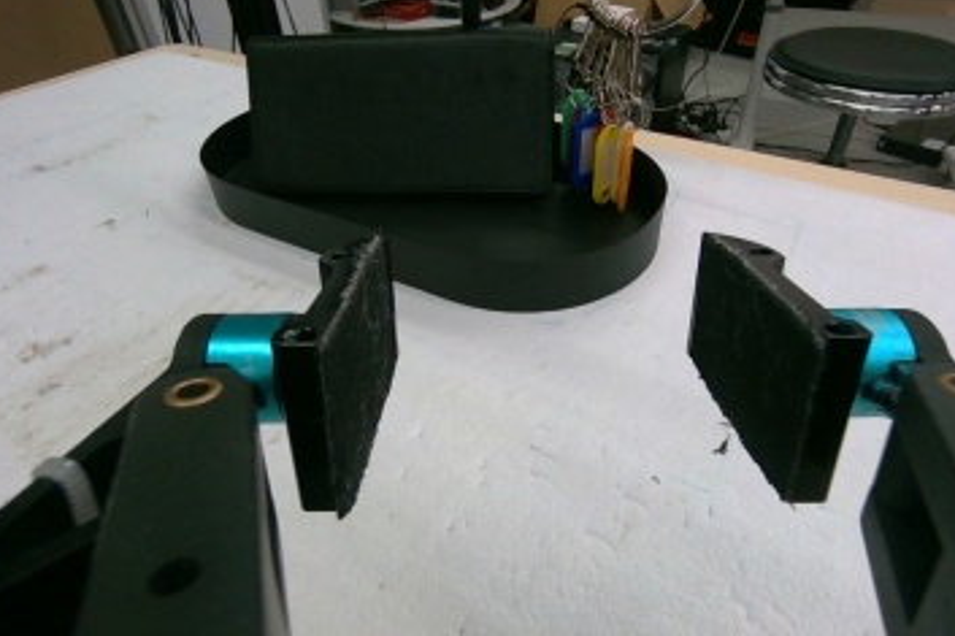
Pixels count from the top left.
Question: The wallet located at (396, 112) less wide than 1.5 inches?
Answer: no

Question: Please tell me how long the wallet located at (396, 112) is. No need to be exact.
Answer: 7 inches

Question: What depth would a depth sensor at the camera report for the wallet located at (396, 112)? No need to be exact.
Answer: 14 inches

